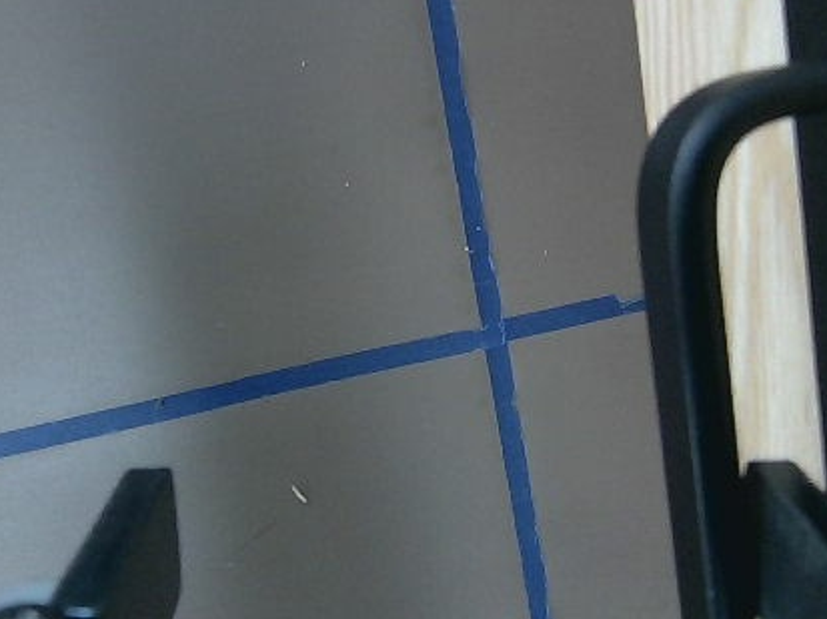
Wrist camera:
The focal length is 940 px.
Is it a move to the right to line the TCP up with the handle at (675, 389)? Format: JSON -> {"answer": true}
